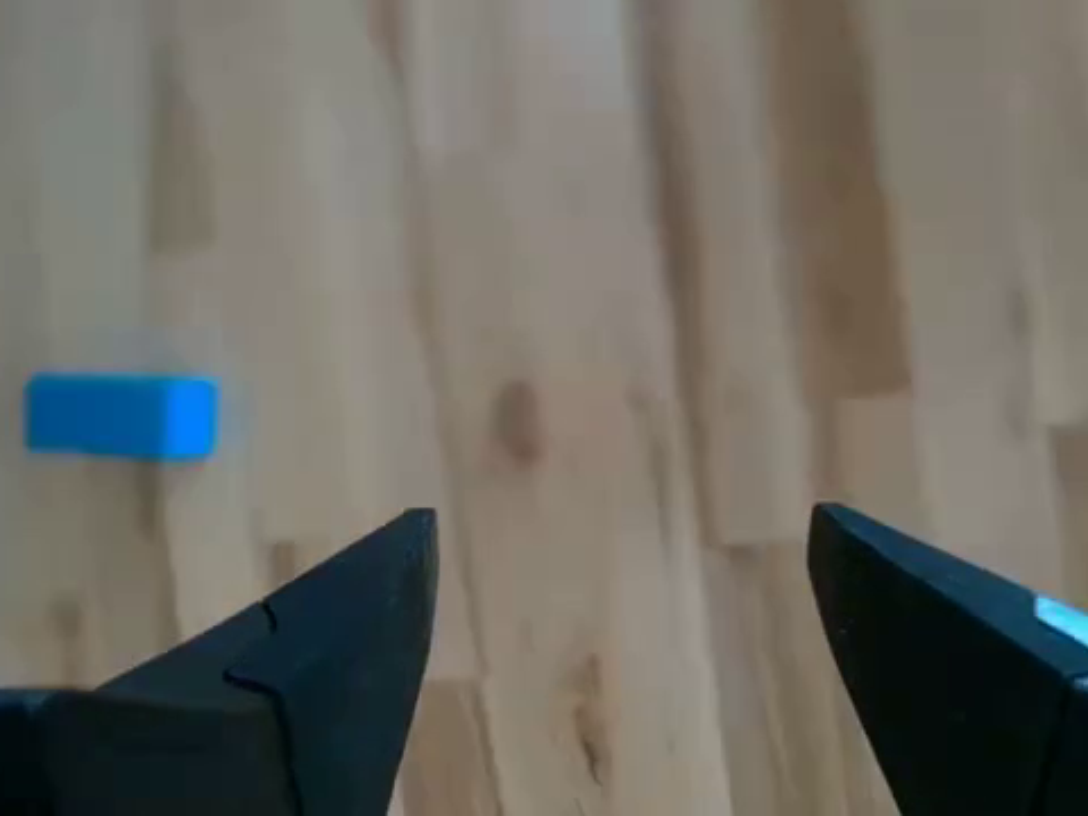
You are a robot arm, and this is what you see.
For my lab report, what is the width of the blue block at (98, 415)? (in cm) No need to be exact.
3 cm

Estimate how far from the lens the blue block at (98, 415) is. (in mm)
282 mm

